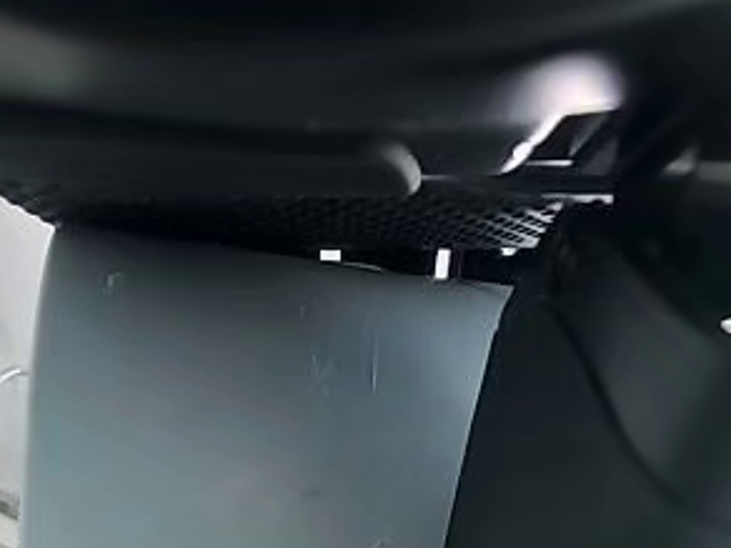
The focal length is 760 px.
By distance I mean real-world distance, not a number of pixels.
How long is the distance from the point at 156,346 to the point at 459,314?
37 millimetres

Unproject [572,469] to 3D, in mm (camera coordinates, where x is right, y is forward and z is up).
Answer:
(18, 66, -17)

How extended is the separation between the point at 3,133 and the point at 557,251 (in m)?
0.05

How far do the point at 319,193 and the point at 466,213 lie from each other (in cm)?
2.3

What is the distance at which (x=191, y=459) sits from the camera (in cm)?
8.4

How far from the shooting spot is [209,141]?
0.06 m

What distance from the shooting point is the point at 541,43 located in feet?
0.17

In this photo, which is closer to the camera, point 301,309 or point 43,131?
point 43,131

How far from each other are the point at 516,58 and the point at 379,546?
5.7cm

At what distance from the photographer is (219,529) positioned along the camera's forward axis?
3.30 inches

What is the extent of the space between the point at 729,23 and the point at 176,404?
64 millimetres

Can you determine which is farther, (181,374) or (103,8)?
(181,374)

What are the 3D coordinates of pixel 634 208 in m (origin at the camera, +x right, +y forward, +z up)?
(0.022, 0.064, 0.005)

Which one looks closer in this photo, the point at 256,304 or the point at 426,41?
the point at 426,41

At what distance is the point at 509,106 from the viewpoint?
5.6 centimetres

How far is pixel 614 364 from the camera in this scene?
0.06 meters

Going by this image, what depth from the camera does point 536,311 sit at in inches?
2.84

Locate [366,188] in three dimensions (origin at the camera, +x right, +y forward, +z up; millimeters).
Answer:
(0, 66, 7)

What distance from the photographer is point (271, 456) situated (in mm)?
86

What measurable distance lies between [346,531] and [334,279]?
0.102ft

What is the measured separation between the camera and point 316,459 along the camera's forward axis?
8.7 cm
